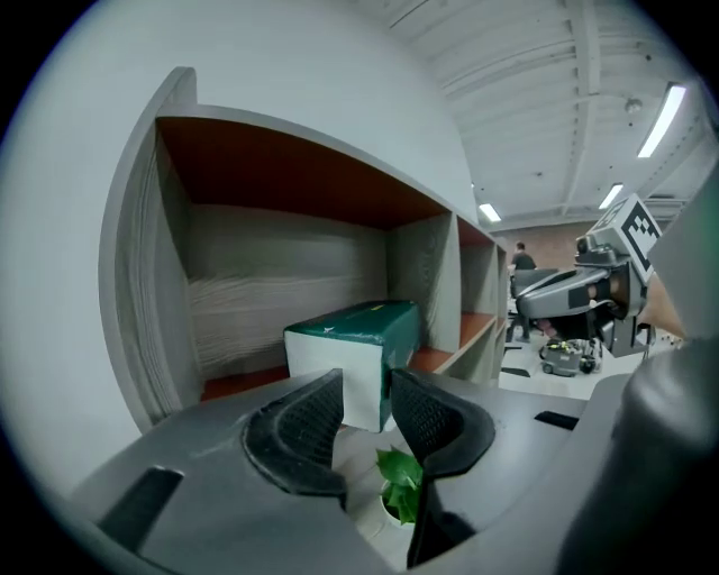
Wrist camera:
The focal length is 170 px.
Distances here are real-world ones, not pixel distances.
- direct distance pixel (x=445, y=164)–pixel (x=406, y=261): 20.3 in
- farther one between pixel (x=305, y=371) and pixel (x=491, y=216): Pixel (x=491, y=216)
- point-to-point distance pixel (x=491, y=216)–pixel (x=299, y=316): 184.4 in
